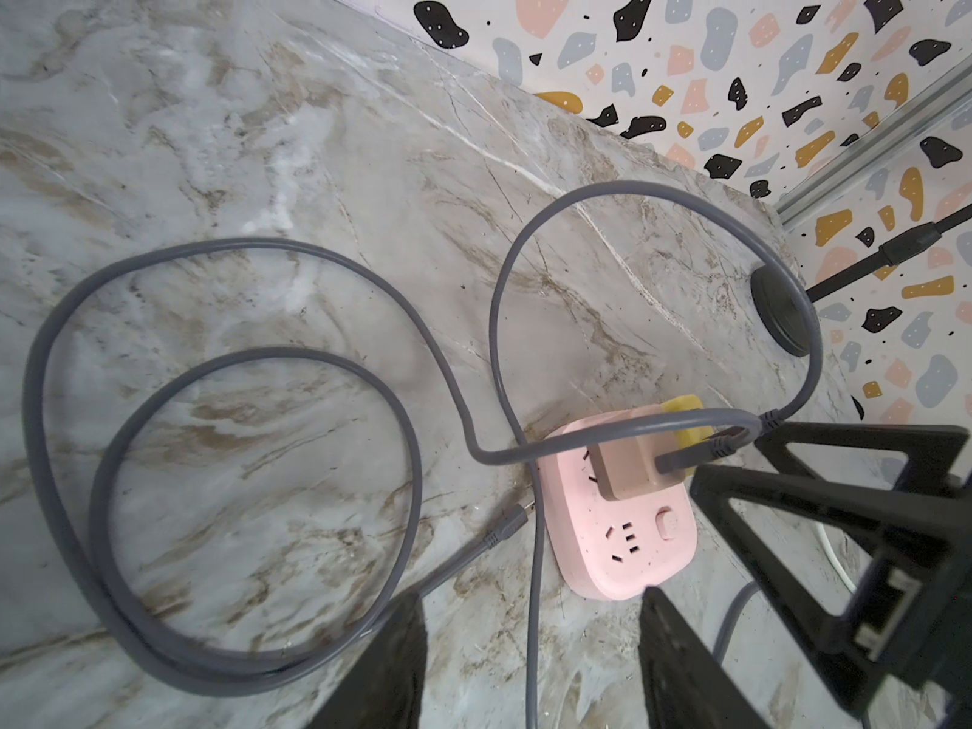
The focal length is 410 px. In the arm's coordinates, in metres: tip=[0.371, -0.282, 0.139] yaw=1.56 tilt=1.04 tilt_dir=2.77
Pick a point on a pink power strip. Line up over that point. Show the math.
Pink power strip: pixel (625, 542)
Going straight down, the gripper lands at: (394, 605)
Gap right in the image: about 0.117 m
Gap up in the image: about 0.029 m
Image right, in the arm's axes = (cos(yaw), sin(yaw)) = (cos(1.56), sin(1.56)) = (0.011, 1.000)
Image up, in the arm's axes = (-sin(yaw), cos(yaw)) = (-1.000, 0.011)
Move = gap right * image right + gap up * image up = 0.117 * (0.011, 1.000) + 0.029 * (-1.000, 0.011) = (-0.028, 0.117) m
New position = tip + move = (0.371, -0.282) + (-0.028, 0.117) = (0.343, -0.165) m
Length of the move = sqrt((-0.028)^2 + 0.117^2) = 0.120 m
Lined up before moving (within 0.02 m)? 0.120 >= 0.02, so no
